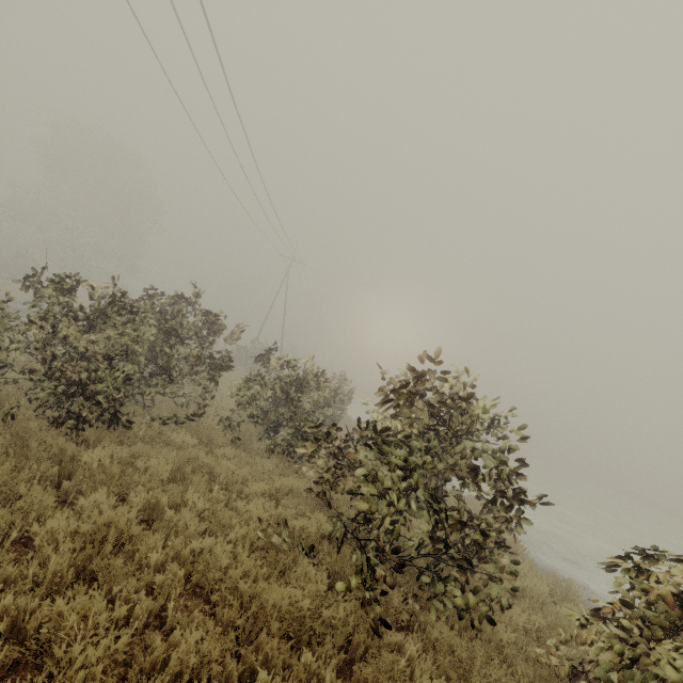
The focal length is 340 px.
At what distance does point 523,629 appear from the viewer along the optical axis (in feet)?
18.9

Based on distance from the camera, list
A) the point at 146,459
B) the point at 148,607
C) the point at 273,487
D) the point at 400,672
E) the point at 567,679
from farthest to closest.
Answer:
the point at 273,487
the point at 146,459
the point at 567,679
the point at 400,672
the point at 148,607

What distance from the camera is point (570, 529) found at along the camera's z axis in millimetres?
16500

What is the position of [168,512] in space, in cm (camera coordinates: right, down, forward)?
(-267, 263, 525)

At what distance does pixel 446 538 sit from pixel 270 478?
185 inches

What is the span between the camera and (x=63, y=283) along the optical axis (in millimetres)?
6301

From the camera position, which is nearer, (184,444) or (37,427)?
(37,427)

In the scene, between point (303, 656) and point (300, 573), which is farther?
point (300, 573)

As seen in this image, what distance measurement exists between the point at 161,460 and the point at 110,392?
1.56 m

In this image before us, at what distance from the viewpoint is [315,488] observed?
6855 millimetres

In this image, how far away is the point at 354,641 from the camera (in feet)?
13.8

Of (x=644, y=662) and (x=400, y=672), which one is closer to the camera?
(x=644, y=662)

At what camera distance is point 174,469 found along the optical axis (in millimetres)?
6148

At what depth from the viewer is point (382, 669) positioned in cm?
379

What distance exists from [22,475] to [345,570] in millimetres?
4940

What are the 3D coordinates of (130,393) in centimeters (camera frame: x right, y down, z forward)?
(-555, 136, 899)

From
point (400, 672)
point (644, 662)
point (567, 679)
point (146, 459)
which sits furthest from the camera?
point (146, 459)

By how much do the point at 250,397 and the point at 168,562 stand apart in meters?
5.05

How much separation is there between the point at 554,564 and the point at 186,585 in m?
10.9

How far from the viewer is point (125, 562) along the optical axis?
155 inches

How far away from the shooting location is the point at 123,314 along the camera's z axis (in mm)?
6688

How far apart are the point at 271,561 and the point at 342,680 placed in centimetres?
192
